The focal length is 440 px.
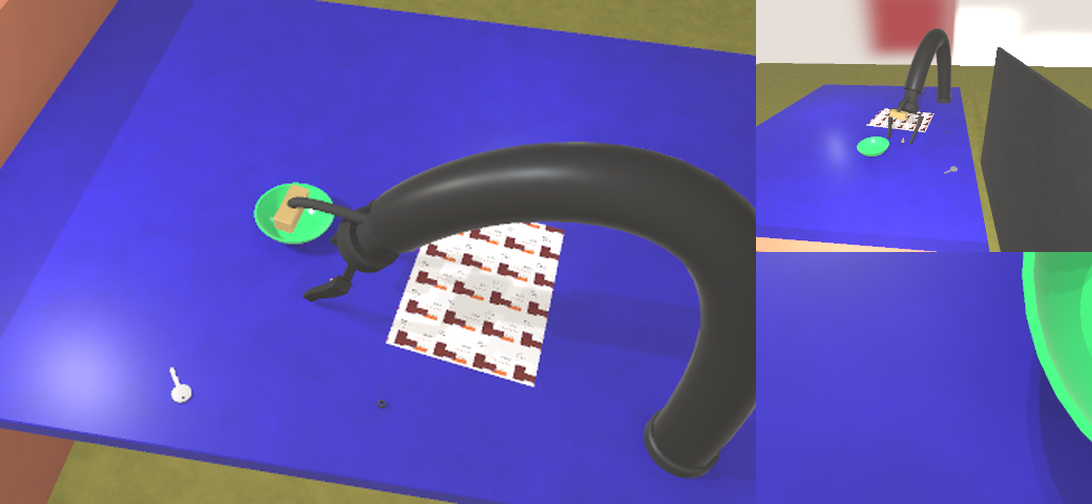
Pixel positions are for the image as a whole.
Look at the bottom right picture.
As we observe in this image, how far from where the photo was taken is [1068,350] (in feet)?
0.448

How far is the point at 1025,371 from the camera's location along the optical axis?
14.7cm

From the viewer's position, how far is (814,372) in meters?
0.142

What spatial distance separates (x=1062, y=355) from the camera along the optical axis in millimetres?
131

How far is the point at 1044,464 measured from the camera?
143 millimetres

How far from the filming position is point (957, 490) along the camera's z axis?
140 millimetres
